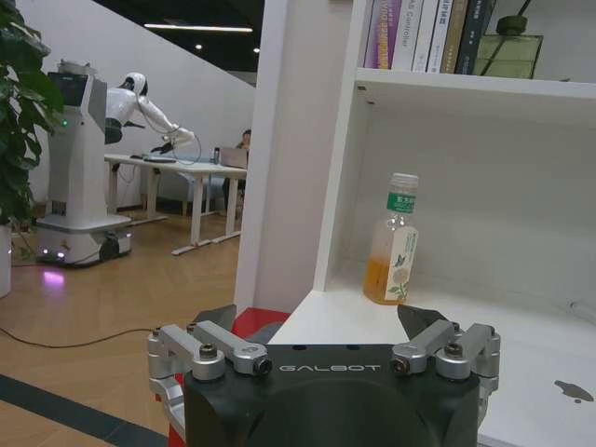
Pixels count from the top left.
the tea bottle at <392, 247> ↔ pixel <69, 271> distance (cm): 257
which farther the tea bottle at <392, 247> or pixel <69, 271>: pixel <69, 271>
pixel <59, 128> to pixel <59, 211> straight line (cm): 55
